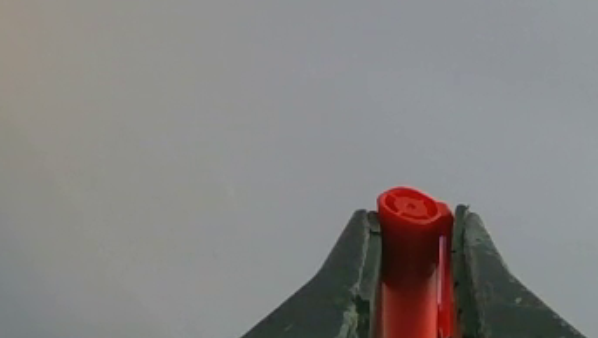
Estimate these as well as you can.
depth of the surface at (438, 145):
80.6 centimeters
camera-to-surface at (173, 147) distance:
82.2 centimeters
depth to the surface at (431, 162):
81.0 centimeters
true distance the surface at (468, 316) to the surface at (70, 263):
79.6 centimeters
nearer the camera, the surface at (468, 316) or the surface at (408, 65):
the surface at (468, 316)
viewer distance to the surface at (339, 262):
11.8 centimeters
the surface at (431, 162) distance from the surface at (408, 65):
10.9 centimeters
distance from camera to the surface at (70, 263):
84.5 centimeters
